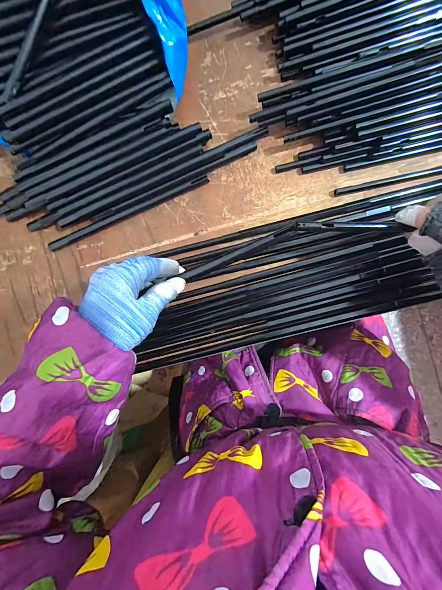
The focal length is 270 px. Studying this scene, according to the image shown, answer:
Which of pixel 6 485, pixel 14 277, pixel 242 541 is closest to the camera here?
pixel 242 541

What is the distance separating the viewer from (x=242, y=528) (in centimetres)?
17.6

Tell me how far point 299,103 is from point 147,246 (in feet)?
0.810

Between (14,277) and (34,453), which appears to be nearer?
(34,453)

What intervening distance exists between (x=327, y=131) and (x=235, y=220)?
149 millimetres

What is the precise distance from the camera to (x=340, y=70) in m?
0.317

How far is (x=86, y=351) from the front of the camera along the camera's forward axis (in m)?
0.214

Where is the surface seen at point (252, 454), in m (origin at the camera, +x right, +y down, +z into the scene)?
(0.026, 0.136, 0.228)

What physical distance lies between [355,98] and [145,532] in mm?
453

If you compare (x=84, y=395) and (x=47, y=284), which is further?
(x=47, y=284)

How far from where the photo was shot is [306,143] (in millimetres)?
338

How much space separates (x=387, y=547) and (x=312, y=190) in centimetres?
33.5

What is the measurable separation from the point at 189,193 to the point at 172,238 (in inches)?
2.49

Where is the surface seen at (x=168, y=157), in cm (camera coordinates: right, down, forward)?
(-6.8, -17.7, 34.5)

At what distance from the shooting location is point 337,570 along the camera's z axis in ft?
0.490

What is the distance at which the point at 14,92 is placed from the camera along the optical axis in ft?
0.998

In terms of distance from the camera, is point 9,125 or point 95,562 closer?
point 95,562

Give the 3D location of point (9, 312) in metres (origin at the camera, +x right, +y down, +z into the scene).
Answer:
(-0.293, 0.024, 0.371)

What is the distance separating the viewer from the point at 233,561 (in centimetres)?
16.2

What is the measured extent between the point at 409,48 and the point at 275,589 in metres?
0.481

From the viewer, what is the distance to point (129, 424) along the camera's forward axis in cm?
55.3

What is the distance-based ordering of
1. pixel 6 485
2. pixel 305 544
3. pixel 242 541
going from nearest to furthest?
pixel 305 544, pixel 242 541, pixel 6 485

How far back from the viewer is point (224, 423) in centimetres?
38.6
